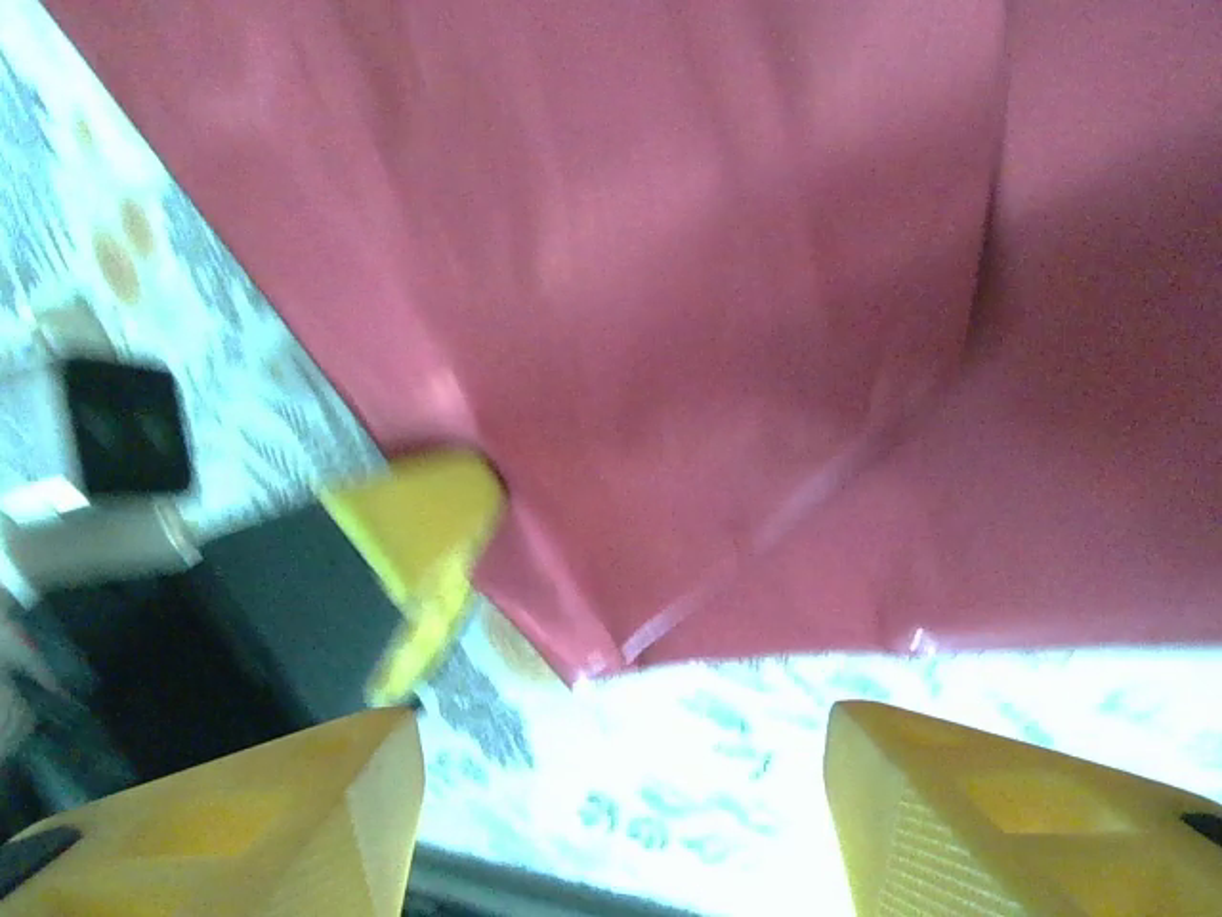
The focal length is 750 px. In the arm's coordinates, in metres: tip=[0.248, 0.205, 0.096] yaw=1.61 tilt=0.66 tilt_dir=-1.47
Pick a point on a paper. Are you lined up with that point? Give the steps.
Paper: at (764, 289)
Spot straight below the gripper: (872, 479)
Error right in the picture ≈ -0.027 m
Error up in the picture ≈ 0.035 m
Picture right, in the arm's axes = (cos(yaw), sin(yaw)) = (cos(1.61), sin(1.61)) = (-0.039, 0.999)
Picture up, in the arm's axes = (-sin(yaw), cos(yaw)) = (-0.999, -0.039)
Move = error right * picture right + error up * picture up = -0.027 * (-0.039, 0.999) + 0.035 * (-0.999, -0.039) = (-0.034, -0.028) m
Target = tip + move = (0.248, 0.205) + (-0.034, -0.028) = (0.214, 0.177) m
Distance to move = sqrt((-0.034)^2 + (-0.028)^2) = 0.044 m
Lined up (within 0.02 m)? 0.044 >= 0.02, so no
